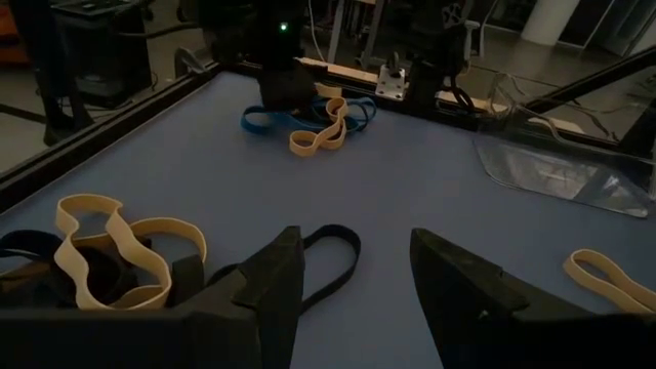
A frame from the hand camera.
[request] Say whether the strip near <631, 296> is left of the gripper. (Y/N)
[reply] N
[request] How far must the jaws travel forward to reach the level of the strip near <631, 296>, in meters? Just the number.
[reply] 0.17
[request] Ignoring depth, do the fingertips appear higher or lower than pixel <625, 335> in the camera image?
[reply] higher
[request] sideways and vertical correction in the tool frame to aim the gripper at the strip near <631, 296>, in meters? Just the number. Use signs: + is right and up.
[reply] [0.28, -0.15]
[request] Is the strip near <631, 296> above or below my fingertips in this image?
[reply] below
